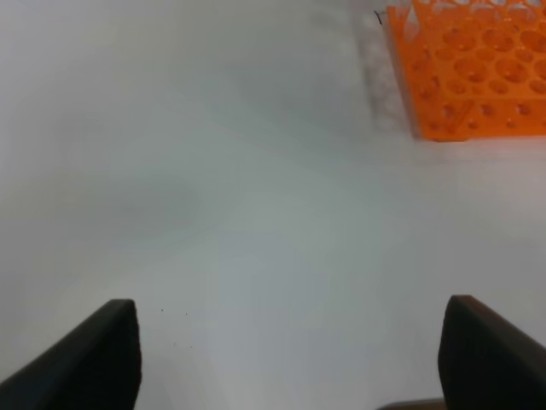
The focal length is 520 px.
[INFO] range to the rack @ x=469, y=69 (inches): 16.6
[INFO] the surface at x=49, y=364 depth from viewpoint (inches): 3.6
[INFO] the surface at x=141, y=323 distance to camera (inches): 12.9
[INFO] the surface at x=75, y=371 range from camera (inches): 3.5
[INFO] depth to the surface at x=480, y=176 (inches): 16.8
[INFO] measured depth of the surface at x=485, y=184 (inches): 16.6
